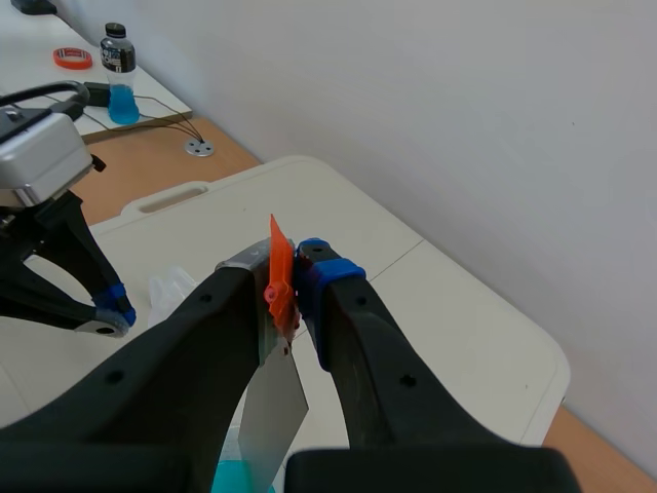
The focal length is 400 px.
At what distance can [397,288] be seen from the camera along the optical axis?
1.804 feet

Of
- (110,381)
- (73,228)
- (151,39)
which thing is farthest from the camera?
(151,39)

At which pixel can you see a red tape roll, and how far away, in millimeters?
(73, 57), 1098 millimeters

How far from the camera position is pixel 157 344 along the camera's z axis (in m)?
0.073

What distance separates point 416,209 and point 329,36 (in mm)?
362

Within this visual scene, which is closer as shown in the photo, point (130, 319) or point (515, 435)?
point (130, 319)

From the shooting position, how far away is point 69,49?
112.0 centimetres

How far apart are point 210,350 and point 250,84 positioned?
95.1 cm

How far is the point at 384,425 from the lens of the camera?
59 mm

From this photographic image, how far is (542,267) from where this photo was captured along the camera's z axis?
665mm

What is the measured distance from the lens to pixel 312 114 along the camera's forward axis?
2.791ft

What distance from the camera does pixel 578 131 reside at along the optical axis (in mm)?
550

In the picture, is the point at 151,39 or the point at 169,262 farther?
the point at 151,39

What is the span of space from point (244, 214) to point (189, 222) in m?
0.077

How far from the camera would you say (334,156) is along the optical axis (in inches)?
33.93

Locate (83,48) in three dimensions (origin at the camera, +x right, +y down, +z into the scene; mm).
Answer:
(-732, -571, 1156)

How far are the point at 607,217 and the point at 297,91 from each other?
61.7 centimetres

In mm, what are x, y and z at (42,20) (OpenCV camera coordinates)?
(-892, -686, 1212)
